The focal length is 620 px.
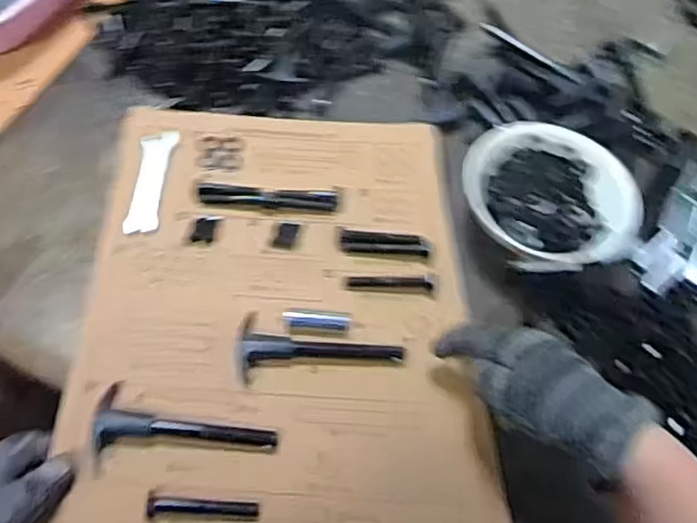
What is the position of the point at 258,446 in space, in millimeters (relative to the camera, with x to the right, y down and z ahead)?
(-68, 130, 457)

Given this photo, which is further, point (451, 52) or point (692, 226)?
point (451, 52)

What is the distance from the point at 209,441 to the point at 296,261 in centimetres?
16.3

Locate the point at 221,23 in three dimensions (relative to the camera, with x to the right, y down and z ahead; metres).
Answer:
(-0.133, -0.248, 0.605)

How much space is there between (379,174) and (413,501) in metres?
0.271

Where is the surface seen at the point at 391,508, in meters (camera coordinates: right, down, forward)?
(0.026, 0.167, 0.456)

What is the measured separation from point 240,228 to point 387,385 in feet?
0.586

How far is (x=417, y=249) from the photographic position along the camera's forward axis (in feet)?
1.788

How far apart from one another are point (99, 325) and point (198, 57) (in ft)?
0.963

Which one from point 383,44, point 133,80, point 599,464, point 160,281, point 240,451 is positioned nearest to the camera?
point 599,464

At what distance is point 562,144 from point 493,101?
0.096 m

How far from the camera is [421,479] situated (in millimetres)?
466

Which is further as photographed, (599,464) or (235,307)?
(235,307)

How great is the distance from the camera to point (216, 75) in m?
0.602

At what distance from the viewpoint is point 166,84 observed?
0.601 metres

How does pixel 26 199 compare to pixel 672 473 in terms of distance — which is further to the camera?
pixel 26 199

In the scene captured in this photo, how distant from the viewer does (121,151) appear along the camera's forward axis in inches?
21.49

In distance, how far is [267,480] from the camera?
0.448 m

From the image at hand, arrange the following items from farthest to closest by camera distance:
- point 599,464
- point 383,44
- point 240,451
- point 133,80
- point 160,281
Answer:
point 383,44 > point 133,80 > point 160,281 > point 240,451 > point 599,464

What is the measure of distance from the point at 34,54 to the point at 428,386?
20.91 inches

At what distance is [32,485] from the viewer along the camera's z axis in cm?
38.5

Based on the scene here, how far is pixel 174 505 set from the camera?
1.395 ft

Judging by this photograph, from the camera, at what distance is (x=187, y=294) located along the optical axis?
0.504 metres
